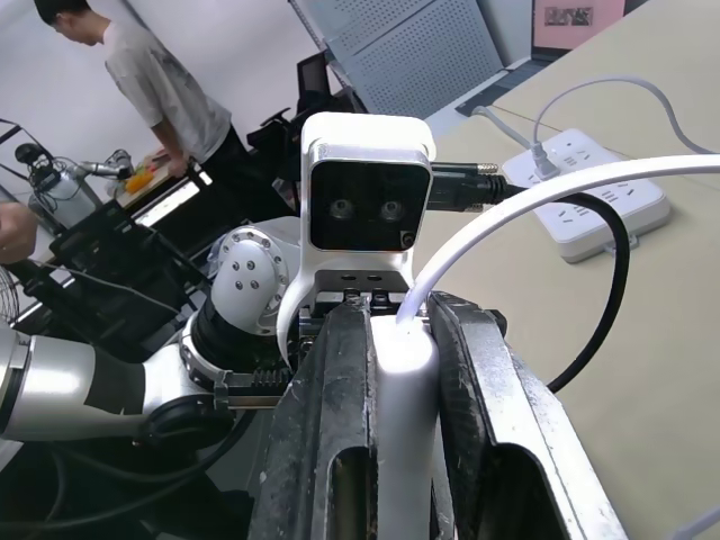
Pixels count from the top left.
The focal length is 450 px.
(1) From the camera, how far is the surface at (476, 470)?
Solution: 0.06m
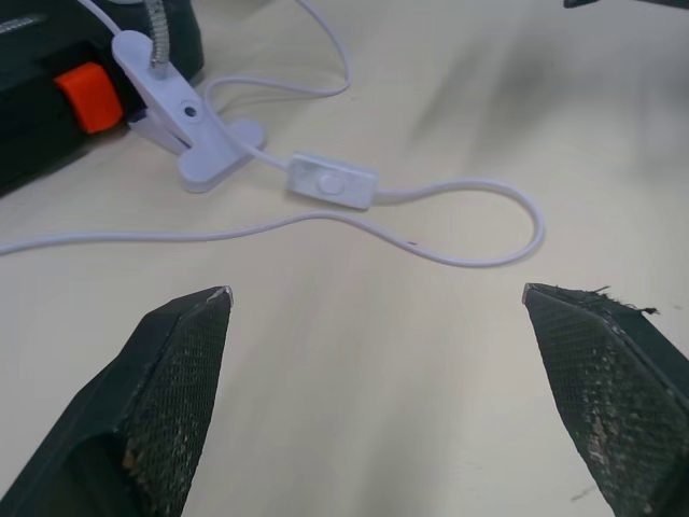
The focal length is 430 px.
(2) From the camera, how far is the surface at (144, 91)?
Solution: 0.29m
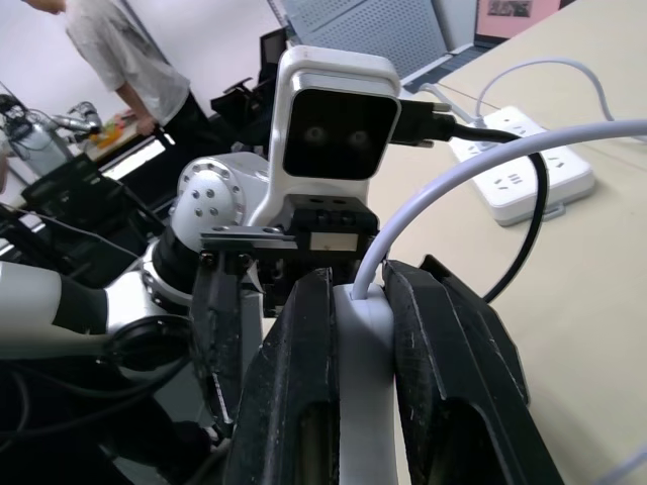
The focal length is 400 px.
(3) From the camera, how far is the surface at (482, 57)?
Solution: 0.69m
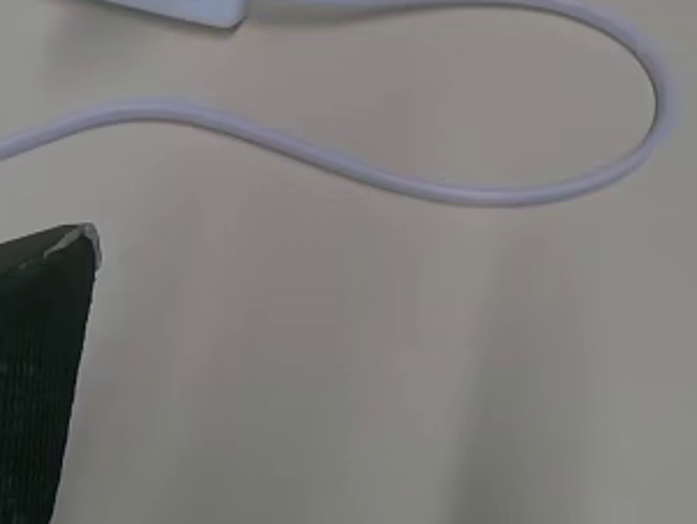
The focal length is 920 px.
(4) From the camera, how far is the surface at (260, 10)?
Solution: 0.24m
